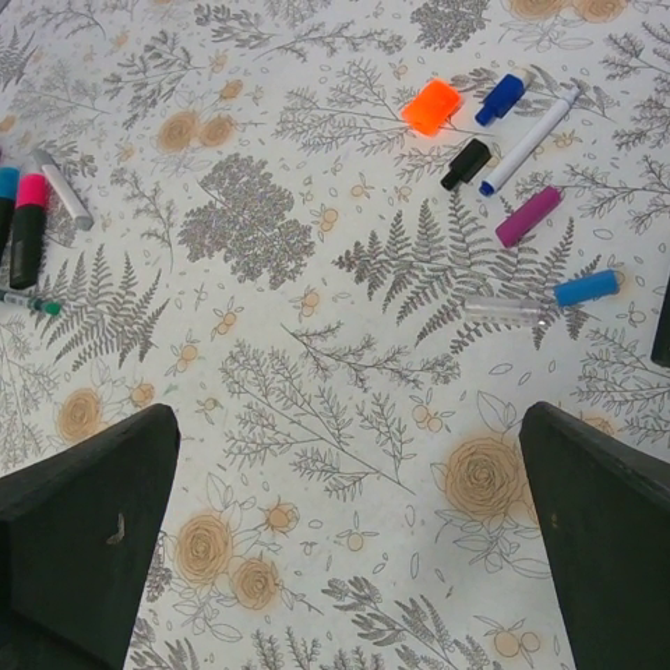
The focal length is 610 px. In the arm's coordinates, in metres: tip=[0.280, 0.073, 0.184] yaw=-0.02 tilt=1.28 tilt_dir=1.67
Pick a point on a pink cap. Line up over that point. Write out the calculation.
Pink cap: pixel (536, 208)
Spot straight below the gripper: (491, 500)
Error right in the picture ≈ 0.042 m
Error up in the picture ≈ 0.155 m
Picture right, in the arm's axes = (cos(yaw), sin(yaw)) = (cos(-0.02), sin(-0.02)) = (1.000, -0.020)
Picture up, in the arm's axes = (-sin(yaw), cos(yaw)) = (0.020, 1.000)
Move = error right × picture right + error up × picture up = 0.042 × (1.000, -0.020) + 0.155 × (0.020, 1.000) = (0.045, 0.154) m
Target = tip + move = (0.280, 0.073) + (0.045, 0.154) = (0.325, 0.227) m
Length of the move = √(0.045² + 0.154²) = 0.160 m
Lined up to begin with (within 0.02 m)? 0.160 ≥ 0.02, so no
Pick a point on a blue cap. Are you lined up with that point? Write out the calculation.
Blue cap: pixel (591, 286)
Spot straight below the gripper: (491, 500)
Error right in the picture ≈ 0.063 m
Error up in the picture ≈ 0.102 m
Picture right, in the arm's axes = (cos(yaw), sin(yaw)) = (cos(-0.02), sin(-0.02)) = (1.000, -0.020)
Picture up, in the arm's axes = (-sin(yaw), cos(yaw)) = (0.020, 1.000)
Move = error right × picture right + error up × picture up = 0.063 × (1.000, -0.020) + 0.102 × (0.020, 1.000) = (0.065, 0.101) m
Target = tip + move = (0.280, 0.073) + (0.065, 0.101) = (0.345, 0.174) m
Length of the move = √(0.065² + 0.101²) = 0.120 m
Lined up (within 0.02 m)? 0.120 ≥ 0.02, so no
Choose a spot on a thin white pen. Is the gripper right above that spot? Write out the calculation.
Thin white pen: pixel (517, 157)
Spot straight below the gripper: (491, 500)
Error right in the picture ≈ 0.035 m
Error up in the picture ≈ 0.193 m
Picture right, in the arm's axes = (cos(yaw), sin(yaw)) = (cos(-0.02), sin(-0.02)) = (1.000, -0.020)
Picture up, in the arm's axes = (-sin(yaw), cos(yaw)) = (0.020, 1.000)
Move = error right × picture right + error up × picture up = 0.035 × (1.000, -0.020) + 0.193 × (0.020, 1.000) = (0.039, 0.192) m
Target = tip + move = (0.280, 0.073) + (0.039, 0.192) = (0.319, 0.265) m
Length of the move = √(0.039² + 0.192²) = 0.196 m
Lined up (within 0.02 m)? 0.196 ≥ 0.02, so no
